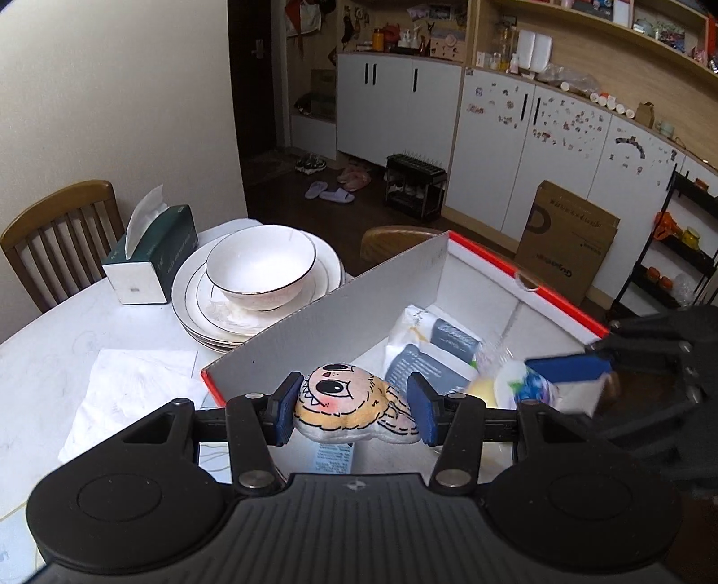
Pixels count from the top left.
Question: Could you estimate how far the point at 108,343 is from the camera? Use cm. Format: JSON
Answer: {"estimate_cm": 35.0}

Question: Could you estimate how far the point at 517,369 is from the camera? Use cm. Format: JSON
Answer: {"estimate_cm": 18.2}

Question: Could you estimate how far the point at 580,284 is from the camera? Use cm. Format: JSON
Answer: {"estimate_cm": 141.8}

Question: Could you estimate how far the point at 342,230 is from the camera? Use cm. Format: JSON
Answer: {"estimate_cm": 194.0}

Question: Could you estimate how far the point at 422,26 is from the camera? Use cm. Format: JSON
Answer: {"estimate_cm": 169.0}

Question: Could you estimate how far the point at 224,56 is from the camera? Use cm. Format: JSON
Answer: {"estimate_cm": 87.2}

